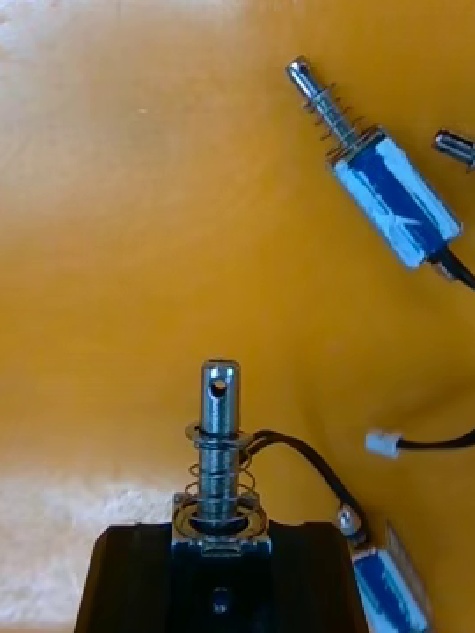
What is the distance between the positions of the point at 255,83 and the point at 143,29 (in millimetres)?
30

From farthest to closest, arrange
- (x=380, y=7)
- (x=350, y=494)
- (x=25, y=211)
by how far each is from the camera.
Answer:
(x=350, y=494), (x=25, y=211), (x=380, y=7)

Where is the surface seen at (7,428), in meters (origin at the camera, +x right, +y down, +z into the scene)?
(-0.062, 0.030, 0.192)

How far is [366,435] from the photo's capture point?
7.28 inches

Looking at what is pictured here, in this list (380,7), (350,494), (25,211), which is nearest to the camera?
(380,7)

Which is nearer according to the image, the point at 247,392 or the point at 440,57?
the point at 440,57

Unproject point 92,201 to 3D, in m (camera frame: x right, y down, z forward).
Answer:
(-0.036, -0.029, 0.170)

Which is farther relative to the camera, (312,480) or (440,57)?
(312,480)

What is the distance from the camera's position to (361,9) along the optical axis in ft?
0.498

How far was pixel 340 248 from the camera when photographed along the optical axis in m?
0.171

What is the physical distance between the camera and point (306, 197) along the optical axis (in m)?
0.167

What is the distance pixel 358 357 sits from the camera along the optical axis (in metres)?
0.180

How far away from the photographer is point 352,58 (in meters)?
0.155

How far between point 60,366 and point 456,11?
0.132 m

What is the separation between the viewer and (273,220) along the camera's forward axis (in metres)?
0.169

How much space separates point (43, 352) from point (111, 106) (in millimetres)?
67

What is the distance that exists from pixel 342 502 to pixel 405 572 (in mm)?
25

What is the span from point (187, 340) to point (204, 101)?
0.061 m

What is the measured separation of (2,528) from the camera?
20.2 cm

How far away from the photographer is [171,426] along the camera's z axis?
0.619ft

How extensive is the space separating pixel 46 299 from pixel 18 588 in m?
0.088

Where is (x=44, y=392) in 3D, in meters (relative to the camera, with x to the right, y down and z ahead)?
(-0.051, 0.020, 0.187)
